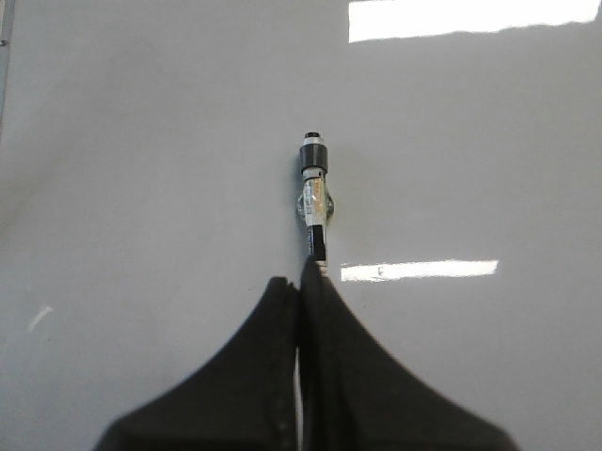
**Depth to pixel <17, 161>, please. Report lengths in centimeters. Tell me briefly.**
Somewhere near 39.6 cm.

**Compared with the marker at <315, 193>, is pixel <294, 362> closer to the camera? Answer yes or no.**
yes

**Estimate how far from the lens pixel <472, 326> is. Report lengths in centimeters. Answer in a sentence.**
Its depth is about 36.1 cm.

